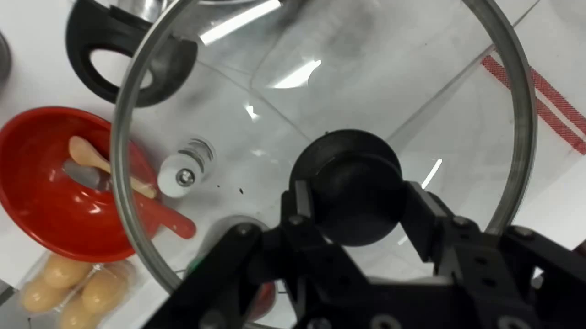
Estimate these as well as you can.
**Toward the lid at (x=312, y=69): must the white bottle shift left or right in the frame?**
Right

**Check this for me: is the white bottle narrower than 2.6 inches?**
Yes

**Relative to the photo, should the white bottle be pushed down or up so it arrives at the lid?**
Up

